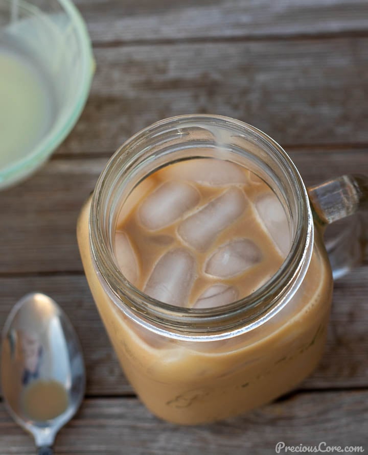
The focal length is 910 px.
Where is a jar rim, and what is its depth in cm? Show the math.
Position in the image: (201, 316)
Edge pixels: (90, 211), (296, 289)
Span in pixels = sqrt((296 - 90)**2 + (289 - 211)**2) = 220 px
Real span ~ 6.8 cm
Distance from the camera = focal length * real span / span in pixels = 910 * 6.8 / 220 = 28.1 cm
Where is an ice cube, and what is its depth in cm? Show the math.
Position in the image: (206, 171)
Edge pixels: (162, 169), (246, 175)
Span in pixels = sqrt((246 - 162)**2 + (175 - 169)**2) = 84 px
Real span ~ 3.0 cm
Distance from the camera = focal length * real span / span in pixels = 910 * 3.0 / 84 = 32.5 cm
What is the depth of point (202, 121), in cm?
30.7
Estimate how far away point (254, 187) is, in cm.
32.1
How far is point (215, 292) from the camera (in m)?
0.301
